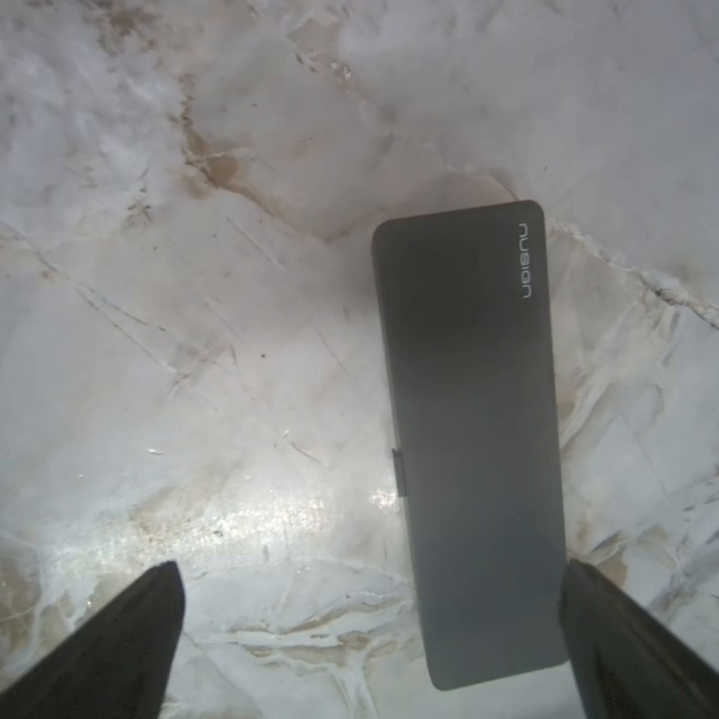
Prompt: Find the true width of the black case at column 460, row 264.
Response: 7.0 centimetres

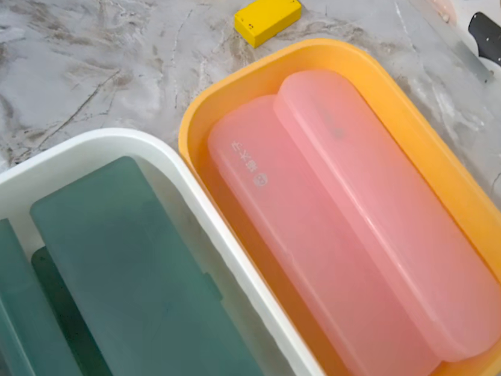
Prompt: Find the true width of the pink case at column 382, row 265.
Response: 11.5 centimetres

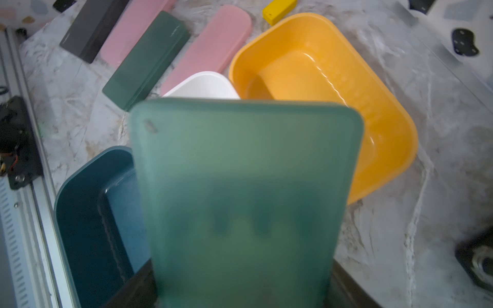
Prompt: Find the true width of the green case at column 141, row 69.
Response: 7.4 centimetres

